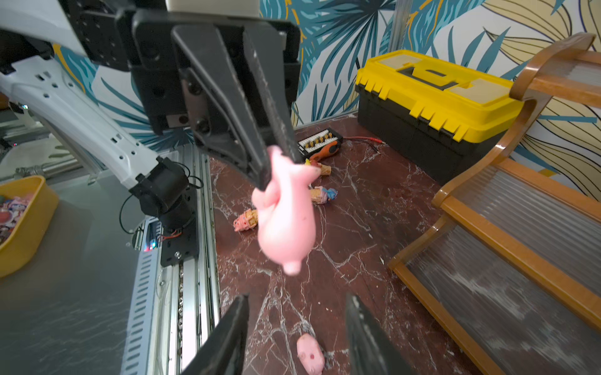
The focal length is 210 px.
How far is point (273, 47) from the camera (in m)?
0.11
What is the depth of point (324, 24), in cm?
62.7
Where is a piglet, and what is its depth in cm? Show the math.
Position in the image: (285, 214)
Edges: (280, 264), (288, 157)
Span in pixels = √((288 - 280)² + (264 - 157)²) = 107 px
Real span ≈ 4.0 cm
Depth = focal length · real span / span in pixels = 210 · 4.0 / 107 = 7.9 cm
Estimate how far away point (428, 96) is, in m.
0.44
